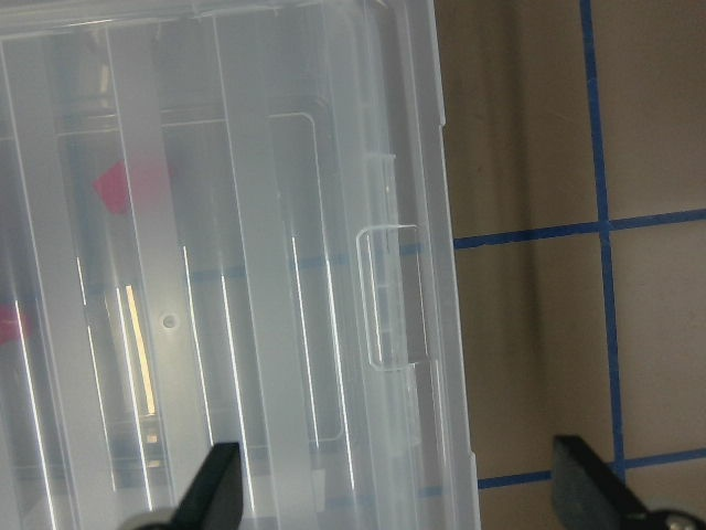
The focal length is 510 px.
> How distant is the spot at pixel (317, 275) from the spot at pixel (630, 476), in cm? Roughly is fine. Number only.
39
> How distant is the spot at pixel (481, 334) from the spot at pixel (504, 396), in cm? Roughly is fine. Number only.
7
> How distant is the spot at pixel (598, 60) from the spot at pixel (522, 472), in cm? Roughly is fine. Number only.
40
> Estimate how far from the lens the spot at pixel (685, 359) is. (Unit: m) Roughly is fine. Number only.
0.50
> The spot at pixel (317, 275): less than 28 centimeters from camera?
nope
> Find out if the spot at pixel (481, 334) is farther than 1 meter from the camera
nope
